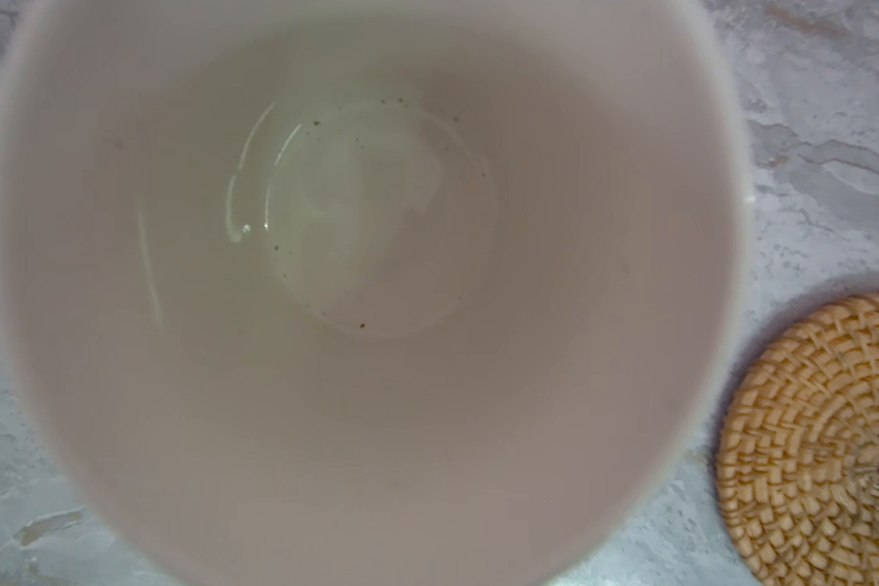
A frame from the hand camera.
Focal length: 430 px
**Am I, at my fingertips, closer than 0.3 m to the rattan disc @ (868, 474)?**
yes

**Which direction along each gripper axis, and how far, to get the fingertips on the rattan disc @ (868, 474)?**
In the end effector's own frame, reaching the rattan disc @ (868, 474) takes a move of 16 cm to the right, 4 cm down and 4 cm forward.

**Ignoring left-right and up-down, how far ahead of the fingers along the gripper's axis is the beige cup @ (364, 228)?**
Counting only the direction the gripper points, the beige cup @ (364, 228) is ahead of the jaw tips by 6 cm.

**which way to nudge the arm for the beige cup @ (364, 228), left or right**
The side of the gripper that the beige cup @ (364, 228) is on is the left.

